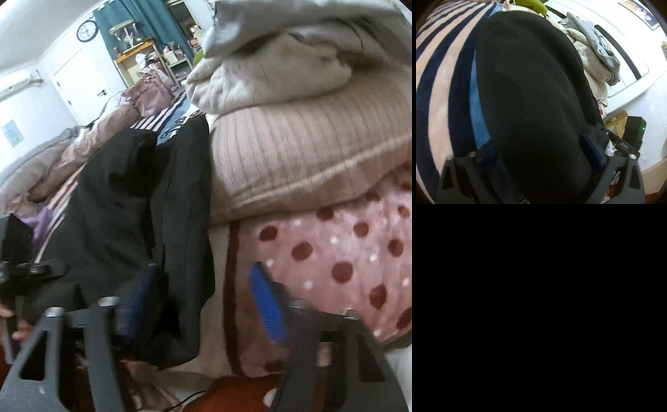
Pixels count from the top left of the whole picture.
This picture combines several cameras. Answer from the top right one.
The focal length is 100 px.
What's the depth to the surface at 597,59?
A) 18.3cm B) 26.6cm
B
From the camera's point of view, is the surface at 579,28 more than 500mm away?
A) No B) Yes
A
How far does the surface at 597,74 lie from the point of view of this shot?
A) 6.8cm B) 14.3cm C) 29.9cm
C
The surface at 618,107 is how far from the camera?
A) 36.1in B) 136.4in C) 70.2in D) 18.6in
D
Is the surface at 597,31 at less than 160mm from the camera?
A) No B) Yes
A
